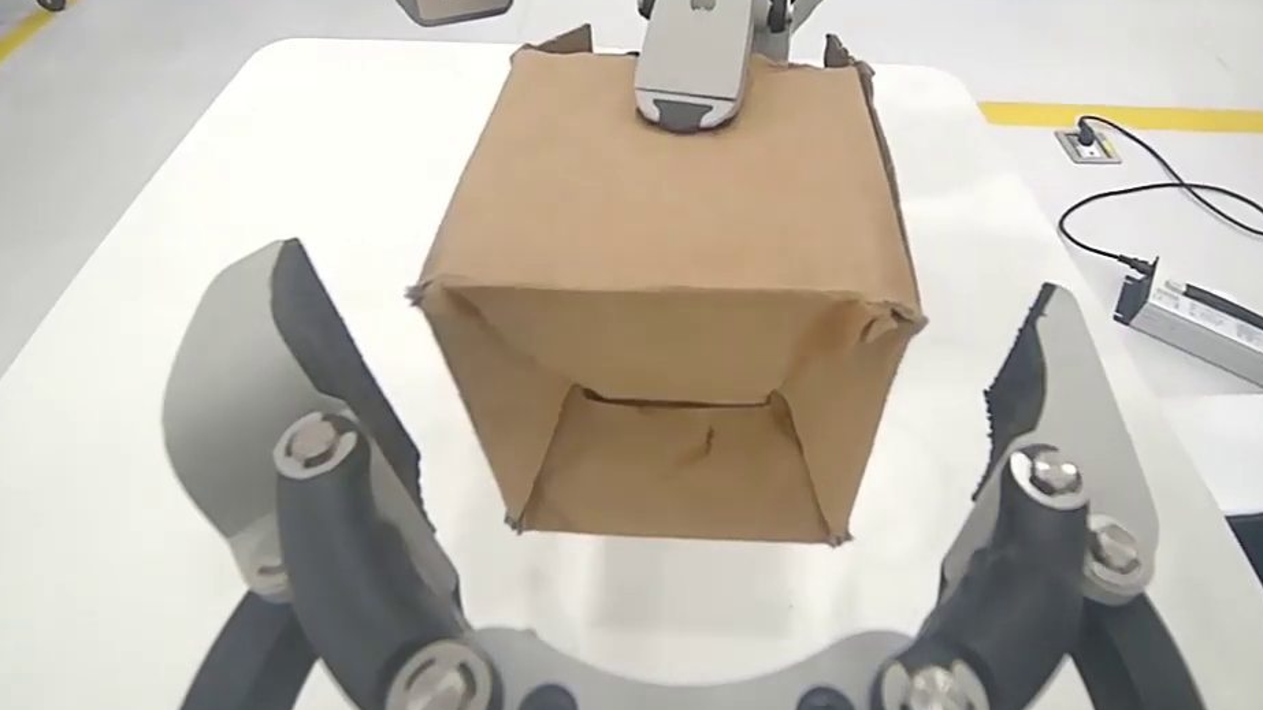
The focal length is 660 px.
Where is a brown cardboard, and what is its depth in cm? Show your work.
Pixel: (675, 334)
Endpoints: (421, 273), (917, 300)
Span in the image = √((917 - 421)² + (300 - 273)²) = 497 px
Real span ≈ 7.8 cm
Depth = focal length × real span / span in the image = 660 × 7.8 / 497 = 10.4 cm
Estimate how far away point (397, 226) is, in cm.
39.8
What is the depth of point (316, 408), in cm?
8.2
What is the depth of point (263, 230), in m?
0.39
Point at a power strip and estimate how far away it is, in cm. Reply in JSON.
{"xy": [1192, 319], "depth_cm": 108.6}
